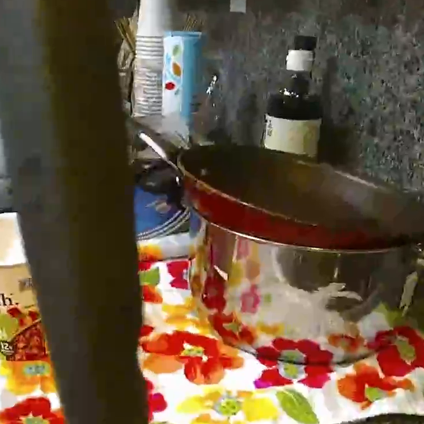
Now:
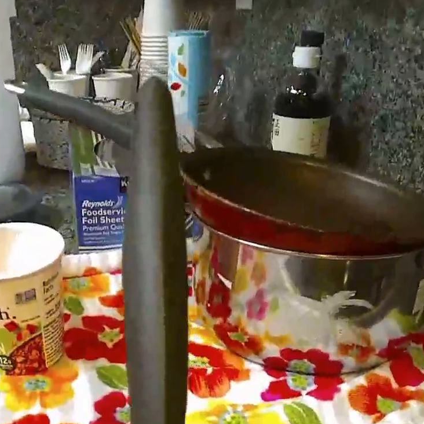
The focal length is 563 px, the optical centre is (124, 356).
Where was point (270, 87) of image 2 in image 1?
[263, 88]
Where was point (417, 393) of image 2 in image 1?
[403, 382]
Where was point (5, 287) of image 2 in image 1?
[9, 273]
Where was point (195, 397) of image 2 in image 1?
[191, 384]
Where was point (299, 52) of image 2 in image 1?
[292, 55]
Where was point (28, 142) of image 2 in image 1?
hidden
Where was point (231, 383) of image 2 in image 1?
[225, 370]
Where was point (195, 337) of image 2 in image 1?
[191, 327]
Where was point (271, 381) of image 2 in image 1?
[264, 369]
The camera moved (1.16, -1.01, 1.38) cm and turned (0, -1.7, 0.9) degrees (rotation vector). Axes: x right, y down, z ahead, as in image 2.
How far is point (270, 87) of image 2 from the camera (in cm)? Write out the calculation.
Same point in image 1: (263, 88)
Lens distortion: too large to triangulate
Estimated depth ≈ 90.7 cm
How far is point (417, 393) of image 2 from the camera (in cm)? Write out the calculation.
Same point in image 1: (403, 382)
Lens distortion: too large to triangulate
Estimated depth ≈ 38.3 cm
